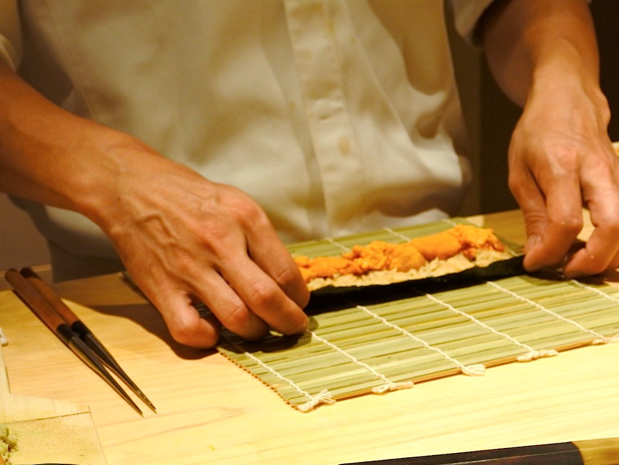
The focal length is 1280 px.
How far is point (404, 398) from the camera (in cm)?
67.3
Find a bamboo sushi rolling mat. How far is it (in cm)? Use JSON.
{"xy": [432, 328], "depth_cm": 75.0}
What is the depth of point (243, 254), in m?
0.733
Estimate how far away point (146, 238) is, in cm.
75.4
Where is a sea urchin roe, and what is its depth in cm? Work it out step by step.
Position in the image: (401, 253)
Edges: (300, 271), (496, 237)
Apparent size = √((496 − 300)² + (271 − 237)²) = 199 px
Physical size ≈ 12.6 cm
Distance from the camera = focal length × physical size / apparent size = 1280 × 12.6 / 199 = 81.0 cm
